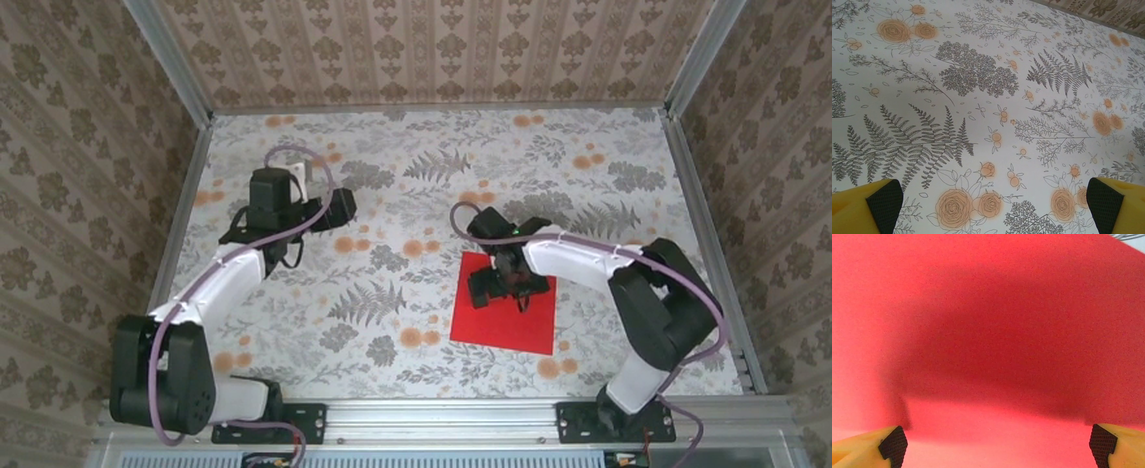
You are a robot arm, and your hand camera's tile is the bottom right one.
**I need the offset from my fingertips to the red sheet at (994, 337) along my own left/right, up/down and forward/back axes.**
Left by 0.1 in; up by 1.7 in; forward by 0.5 in.

